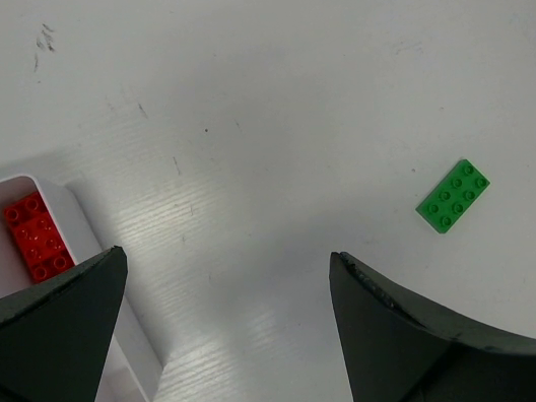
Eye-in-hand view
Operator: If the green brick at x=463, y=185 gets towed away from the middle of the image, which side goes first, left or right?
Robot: right
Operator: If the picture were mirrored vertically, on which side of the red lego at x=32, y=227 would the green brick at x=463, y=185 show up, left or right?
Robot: right
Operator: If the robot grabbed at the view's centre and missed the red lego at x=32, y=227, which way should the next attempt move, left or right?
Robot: left
